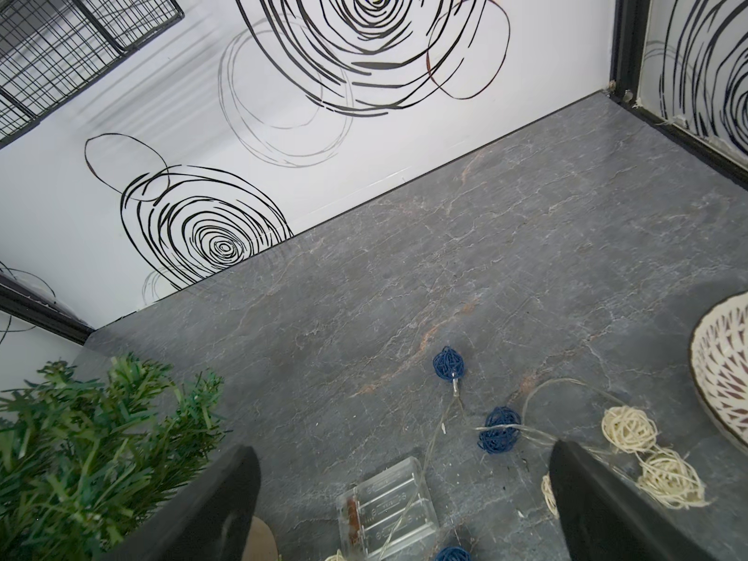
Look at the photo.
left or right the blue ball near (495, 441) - right
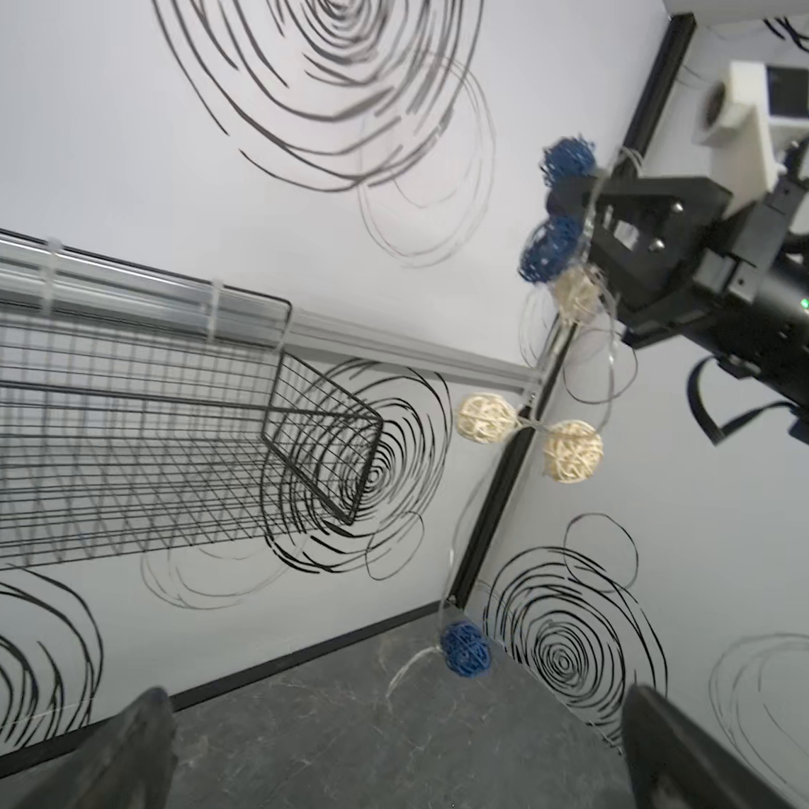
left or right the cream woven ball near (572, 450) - right
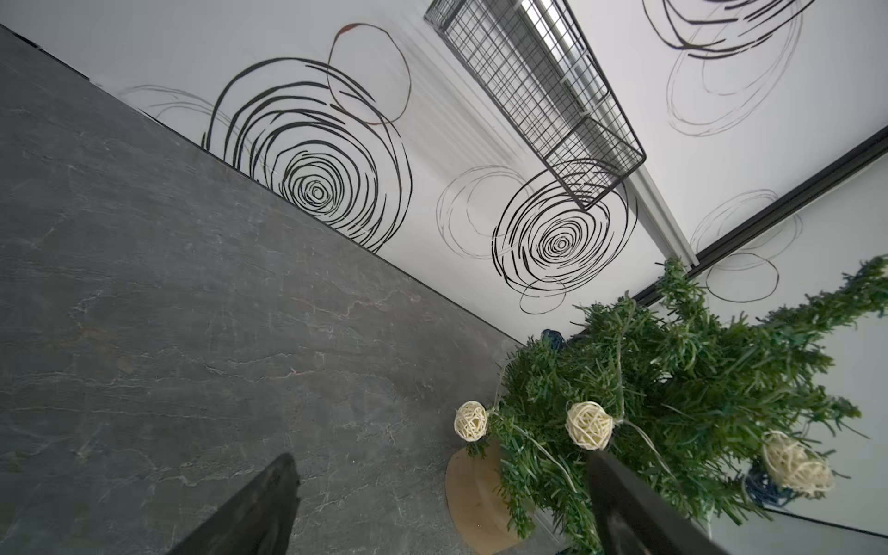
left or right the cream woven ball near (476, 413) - right
